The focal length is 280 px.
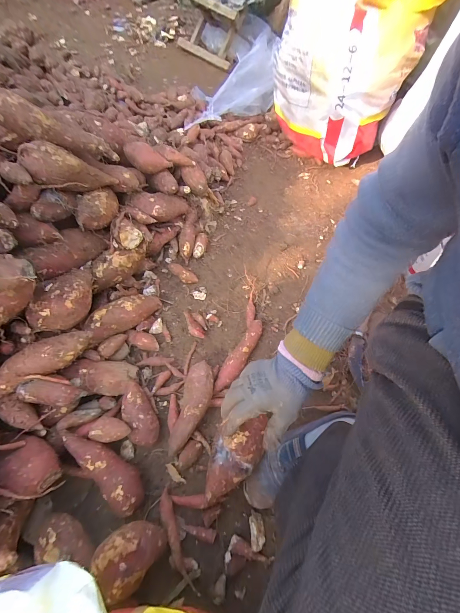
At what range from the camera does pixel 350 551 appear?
133mm

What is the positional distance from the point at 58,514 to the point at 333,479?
46.5cm

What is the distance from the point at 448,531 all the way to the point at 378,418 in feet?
0.235

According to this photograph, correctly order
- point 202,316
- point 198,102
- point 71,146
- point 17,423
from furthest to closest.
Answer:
point 198,102 → point 202,316 → point 71,146 → point 17,423

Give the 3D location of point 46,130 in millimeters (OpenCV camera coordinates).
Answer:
(-291, -280, 437)

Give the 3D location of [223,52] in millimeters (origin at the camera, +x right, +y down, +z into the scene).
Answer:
(-25, -1017, 1103)

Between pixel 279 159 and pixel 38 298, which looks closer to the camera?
pixel 38 298

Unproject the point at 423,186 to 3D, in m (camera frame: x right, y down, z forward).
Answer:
(0.145, -0.090, 0.206)

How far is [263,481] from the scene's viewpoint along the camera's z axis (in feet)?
1.502

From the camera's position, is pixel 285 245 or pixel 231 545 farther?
pixel 285 245

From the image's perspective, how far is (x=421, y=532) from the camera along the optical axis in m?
0.126

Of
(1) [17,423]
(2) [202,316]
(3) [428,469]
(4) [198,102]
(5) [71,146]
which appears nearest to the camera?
(3) [428,469]

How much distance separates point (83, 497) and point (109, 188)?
0.574 m

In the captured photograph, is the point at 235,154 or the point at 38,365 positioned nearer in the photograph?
the point at 38,365

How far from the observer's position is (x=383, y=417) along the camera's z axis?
0.617 feet

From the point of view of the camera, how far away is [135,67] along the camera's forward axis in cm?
102.8

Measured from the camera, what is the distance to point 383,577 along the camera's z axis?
0.389 ft

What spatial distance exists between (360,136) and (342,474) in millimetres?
865

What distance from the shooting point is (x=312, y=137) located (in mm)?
775

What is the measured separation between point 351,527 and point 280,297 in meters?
0.538

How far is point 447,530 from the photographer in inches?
4.88

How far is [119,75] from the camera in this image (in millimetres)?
999

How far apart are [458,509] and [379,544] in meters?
0.041
